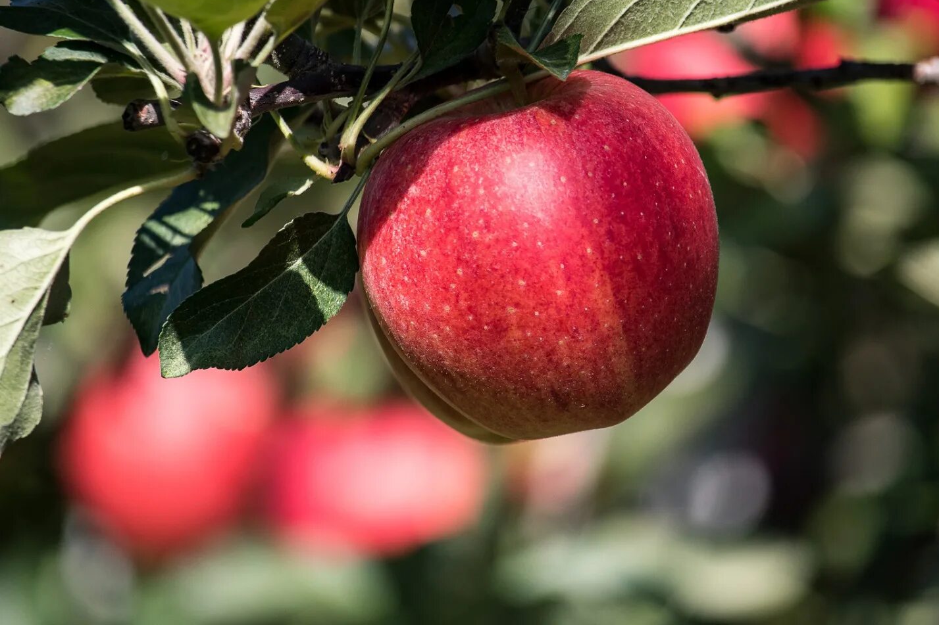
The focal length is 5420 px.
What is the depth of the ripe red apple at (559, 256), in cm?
106.4
